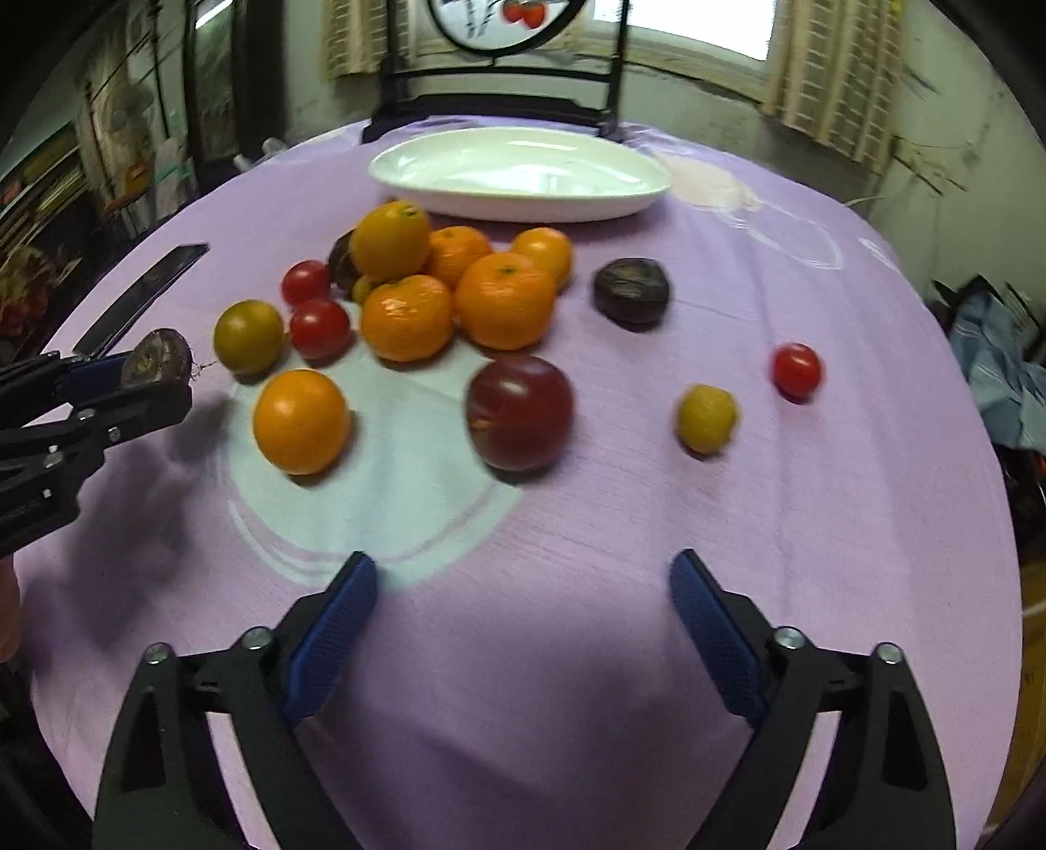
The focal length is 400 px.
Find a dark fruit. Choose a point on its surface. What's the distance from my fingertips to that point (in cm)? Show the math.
Where the fingertips would meet: pixel (528, 556), depth ~ 12.9 cm
Dark fruit: pixel (521, 399), depth ~ 12.5 cm
Ahead = object depth - fingertip depth = 12.5 - 12.9 = -0.4 cm
Right of the fingertips ~ -0.2 cm
Down from the fingertips ~ -5.1 cm
Distance = sqrt(ahead**2 + right**2 + down**2) = sqrt((-0.4)**2 + (-0.2)**2 + (-5.1)**2) = 5.1 cm
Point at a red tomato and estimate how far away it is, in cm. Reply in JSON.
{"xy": [306, 278], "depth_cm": 18.2}
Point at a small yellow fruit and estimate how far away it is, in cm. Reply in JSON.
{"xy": [706, 414], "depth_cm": 14.2}
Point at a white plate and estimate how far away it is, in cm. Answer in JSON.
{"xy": [484, 172], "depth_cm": 31.2}
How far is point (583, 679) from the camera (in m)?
0.106
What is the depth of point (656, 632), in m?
0.114
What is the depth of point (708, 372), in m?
0.184
